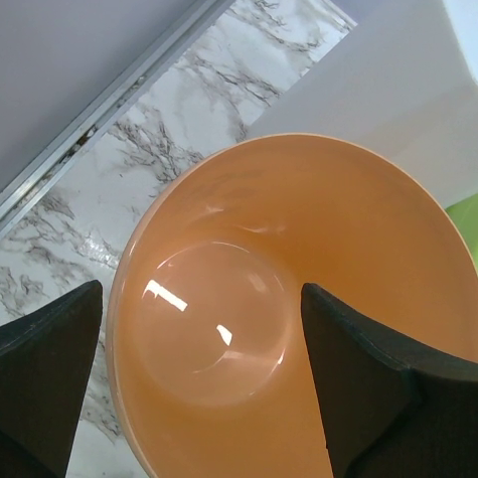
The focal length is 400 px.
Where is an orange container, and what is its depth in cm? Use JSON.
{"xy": [277, 213], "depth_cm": 31.1}
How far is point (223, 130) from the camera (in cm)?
49.9
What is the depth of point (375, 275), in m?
0.298
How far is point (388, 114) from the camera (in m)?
0.282
